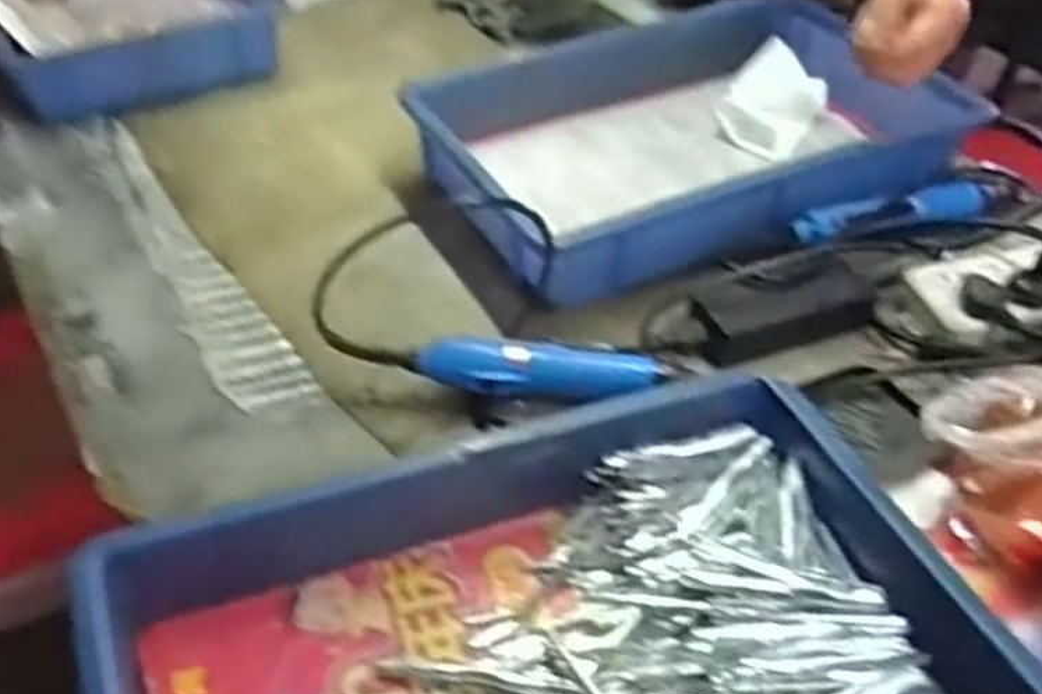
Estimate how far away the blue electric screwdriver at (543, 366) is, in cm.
72.1
